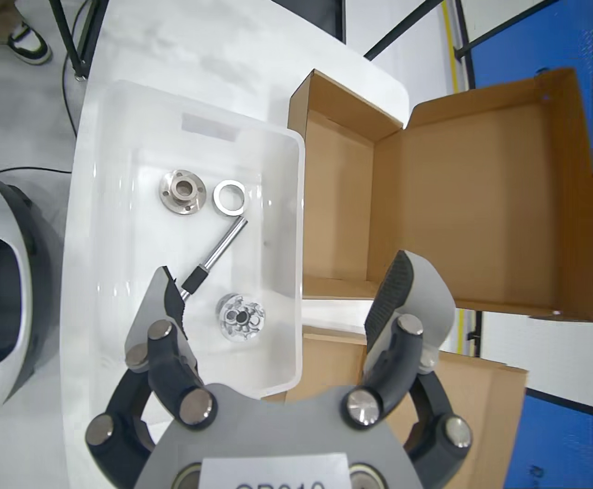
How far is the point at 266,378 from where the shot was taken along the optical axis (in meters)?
0.28

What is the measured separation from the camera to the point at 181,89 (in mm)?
274

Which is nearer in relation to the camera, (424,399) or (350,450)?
(350,450)

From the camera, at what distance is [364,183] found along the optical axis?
0.43 metres

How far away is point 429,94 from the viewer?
5.177ft

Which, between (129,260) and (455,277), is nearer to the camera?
(129,260)

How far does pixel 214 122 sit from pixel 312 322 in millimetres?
329

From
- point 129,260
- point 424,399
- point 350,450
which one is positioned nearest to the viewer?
point 350,450

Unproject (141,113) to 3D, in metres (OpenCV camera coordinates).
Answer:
(-0.152, -0.127, 0.212)

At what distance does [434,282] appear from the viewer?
8.3 centimetres

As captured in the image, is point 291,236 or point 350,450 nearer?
point 350,450

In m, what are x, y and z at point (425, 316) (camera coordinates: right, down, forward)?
(0.048, 0.028, 0.079)

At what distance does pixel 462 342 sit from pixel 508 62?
2133 millimetres

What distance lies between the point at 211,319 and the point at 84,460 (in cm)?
20.2

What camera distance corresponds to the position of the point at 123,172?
24.4 cm

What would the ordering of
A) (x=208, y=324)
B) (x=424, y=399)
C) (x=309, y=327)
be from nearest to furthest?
1. (x=424, y=399)
2. (x=208, y=324)
3. (x=309, y=327)

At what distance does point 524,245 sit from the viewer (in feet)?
0.94

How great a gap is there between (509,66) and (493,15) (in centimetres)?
52.4

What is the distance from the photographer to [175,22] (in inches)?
10.62

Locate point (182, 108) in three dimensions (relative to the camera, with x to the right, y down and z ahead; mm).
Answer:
(-108, -128, 209)

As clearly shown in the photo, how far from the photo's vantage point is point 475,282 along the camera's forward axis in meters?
0.32

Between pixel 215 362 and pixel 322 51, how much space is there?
54.7 centimetres

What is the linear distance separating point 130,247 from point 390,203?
0.40m
